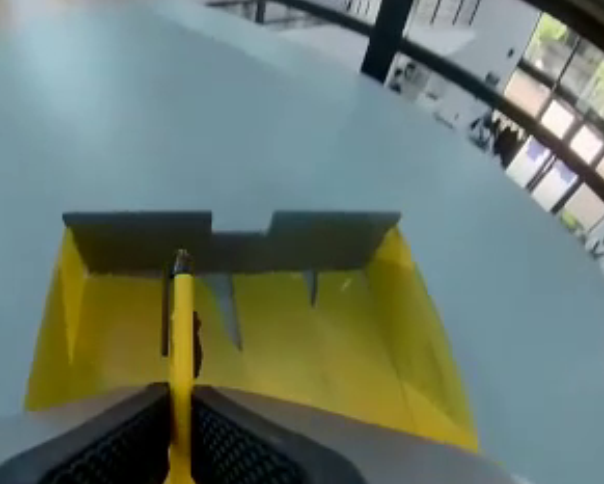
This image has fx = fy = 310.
distance from the surface at column 28, row 5 to the open yellow box located at column 345, row 341 is roughly 104.4 cm
Comparing the surface at column 183, row 17 and the open yellow box located at column 345, row 341, the more distant object is the surface at column 183, row 17.
The difference in camera distance, the surface at column 28, row 5 minus the surface at column 291, row 150, is 18.9 cm.
